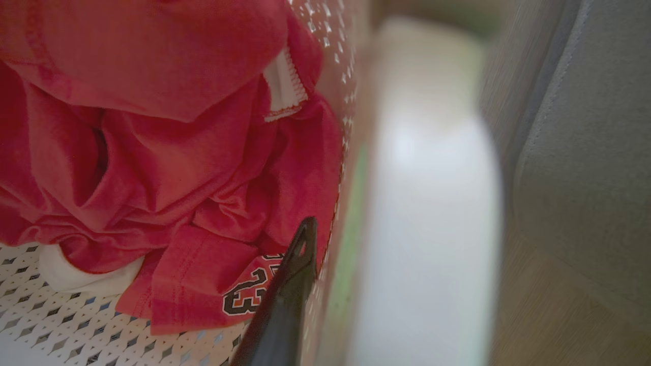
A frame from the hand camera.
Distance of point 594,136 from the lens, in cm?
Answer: 18.6 centimeters
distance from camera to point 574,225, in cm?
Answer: 18.1 centimeters
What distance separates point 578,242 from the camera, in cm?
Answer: 17.6 centimeters
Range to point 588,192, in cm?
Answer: 17.8 centimeters
